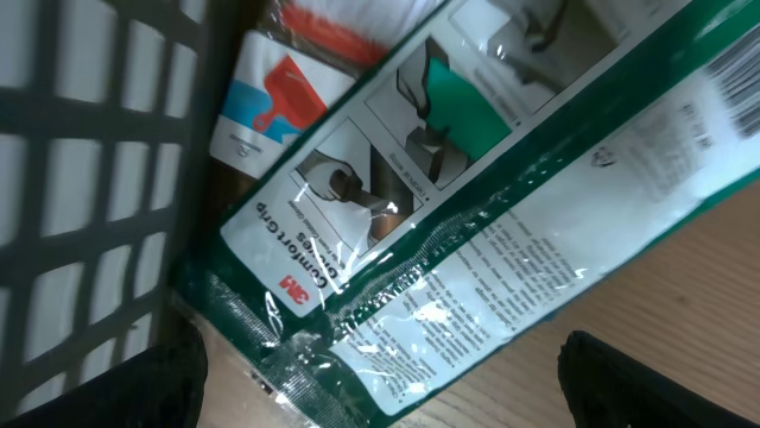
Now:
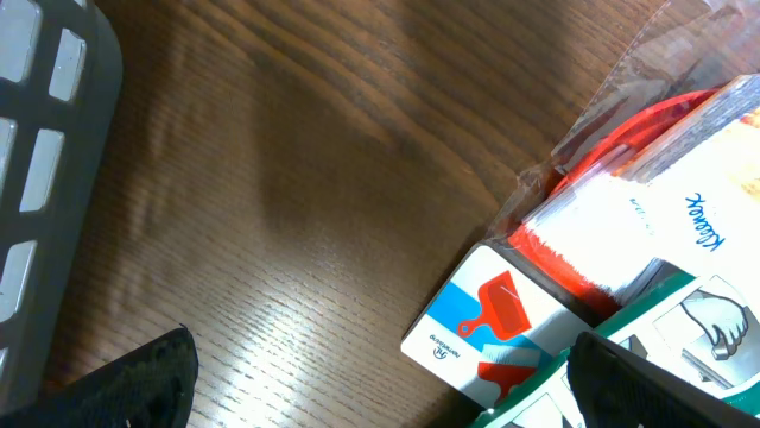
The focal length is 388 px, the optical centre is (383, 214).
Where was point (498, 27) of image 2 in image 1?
out of view
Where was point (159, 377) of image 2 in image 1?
on the gripper
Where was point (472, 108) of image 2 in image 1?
out of view
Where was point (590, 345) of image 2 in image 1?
on the gripper
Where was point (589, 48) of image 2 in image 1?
out of view
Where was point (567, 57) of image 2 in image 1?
out of view
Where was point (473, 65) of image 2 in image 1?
out of view
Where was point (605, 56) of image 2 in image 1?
out of view
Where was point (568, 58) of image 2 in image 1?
out of view
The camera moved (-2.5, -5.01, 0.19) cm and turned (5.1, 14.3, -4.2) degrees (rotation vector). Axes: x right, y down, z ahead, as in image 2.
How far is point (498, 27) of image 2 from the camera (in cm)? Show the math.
Match in image 1: out of view, so can't triangulate
Estimated depth ≈ 18.0 cm
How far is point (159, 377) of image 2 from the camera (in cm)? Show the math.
Match in image 1: it moves with the camera, so can't triangulate
Estimated depth ≈ 7.9 cm
